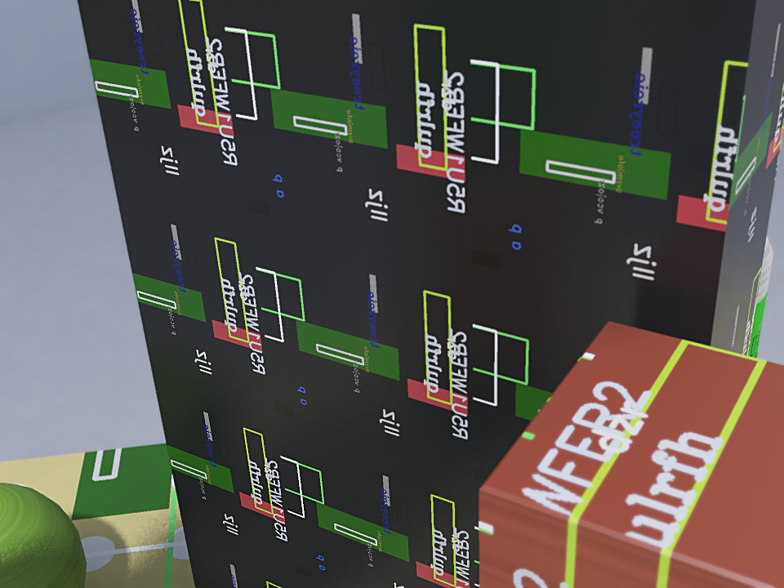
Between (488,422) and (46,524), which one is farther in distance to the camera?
(46,524)

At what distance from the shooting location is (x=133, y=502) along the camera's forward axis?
500 millimetres

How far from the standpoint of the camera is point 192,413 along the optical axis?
378 millimetres

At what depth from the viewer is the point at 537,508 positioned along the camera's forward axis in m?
0.20

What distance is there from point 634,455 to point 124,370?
194.9cm

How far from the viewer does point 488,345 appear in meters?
0.29

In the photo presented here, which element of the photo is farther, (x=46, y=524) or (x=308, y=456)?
(x=46, y=524)

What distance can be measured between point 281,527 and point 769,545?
0.756ft

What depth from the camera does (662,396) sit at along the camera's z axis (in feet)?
0.73

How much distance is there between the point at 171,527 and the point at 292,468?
14.7 cm

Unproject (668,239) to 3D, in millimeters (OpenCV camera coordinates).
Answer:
(66, -13, 246)

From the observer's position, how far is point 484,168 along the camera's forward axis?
0.26 metres

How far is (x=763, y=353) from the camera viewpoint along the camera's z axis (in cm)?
200.9

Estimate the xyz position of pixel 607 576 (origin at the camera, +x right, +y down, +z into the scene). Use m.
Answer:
(0.041, 0.053, 0.195)

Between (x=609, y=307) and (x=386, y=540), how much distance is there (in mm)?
135

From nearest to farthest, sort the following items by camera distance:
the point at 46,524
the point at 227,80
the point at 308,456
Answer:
the point at 227,80, the point at 308,456, the point at 46,524

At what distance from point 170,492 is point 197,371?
0.529 ft

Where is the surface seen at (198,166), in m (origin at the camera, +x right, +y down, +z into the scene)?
(-0.060, -0.039, 0.316)

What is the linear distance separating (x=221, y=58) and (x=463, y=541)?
6.66 inches

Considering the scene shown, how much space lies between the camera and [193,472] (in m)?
0.40

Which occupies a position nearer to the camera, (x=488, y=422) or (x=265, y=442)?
(x=488, y=422)

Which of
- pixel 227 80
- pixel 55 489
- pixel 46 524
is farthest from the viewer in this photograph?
pixel 55 489

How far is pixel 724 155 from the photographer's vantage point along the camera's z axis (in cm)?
22.9
